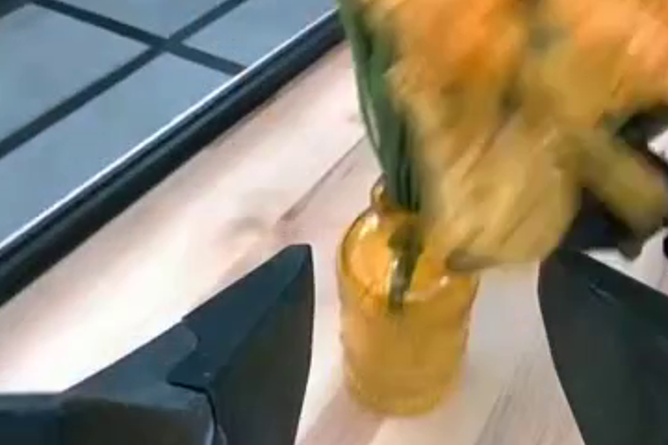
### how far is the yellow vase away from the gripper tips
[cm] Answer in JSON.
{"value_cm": 15.7}

